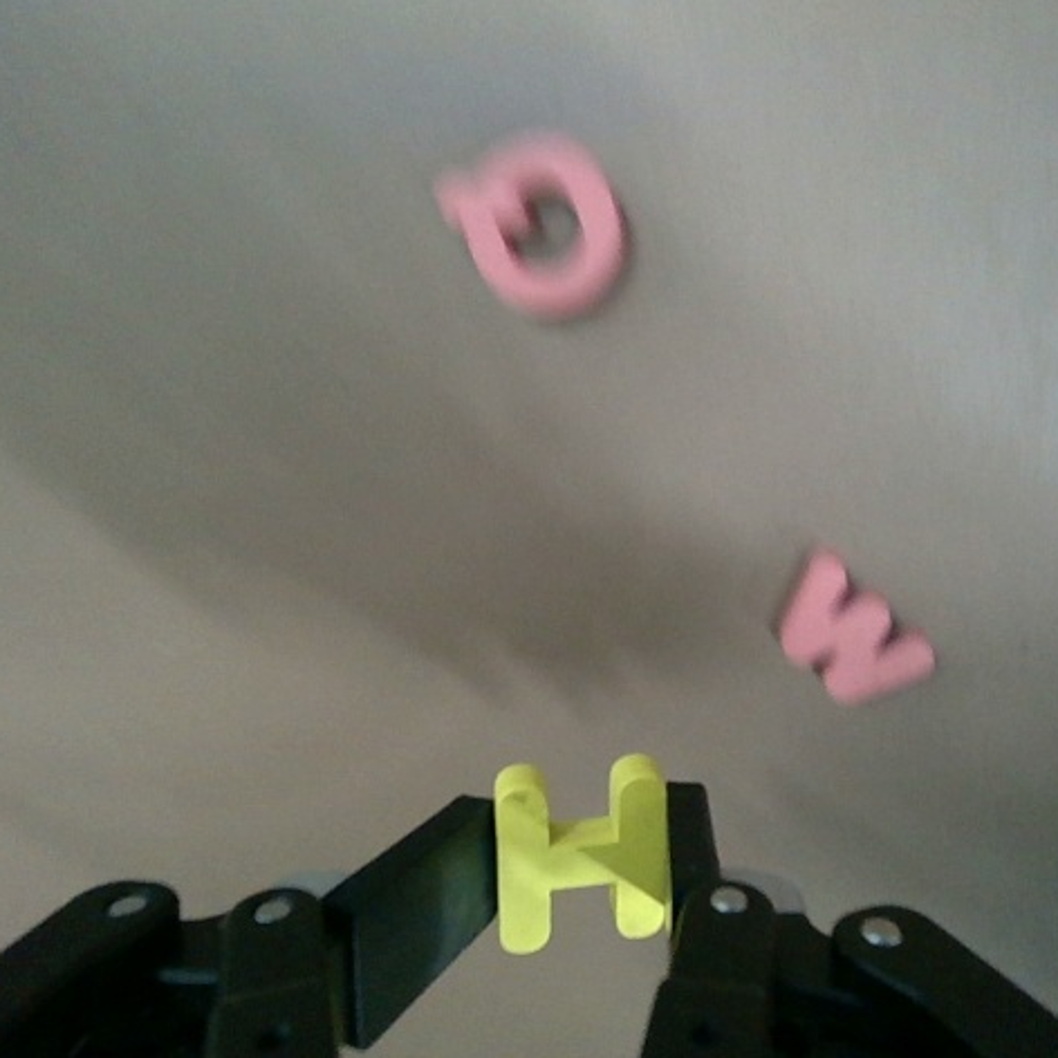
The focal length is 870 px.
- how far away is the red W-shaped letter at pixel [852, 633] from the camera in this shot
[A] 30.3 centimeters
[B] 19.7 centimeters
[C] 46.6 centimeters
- [B]
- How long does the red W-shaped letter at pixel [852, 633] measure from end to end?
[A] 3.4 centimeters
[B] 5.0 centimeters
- [A]
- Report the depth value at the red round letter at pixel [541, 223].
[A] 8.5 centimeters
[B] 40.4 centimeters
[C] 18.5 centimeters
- [C]
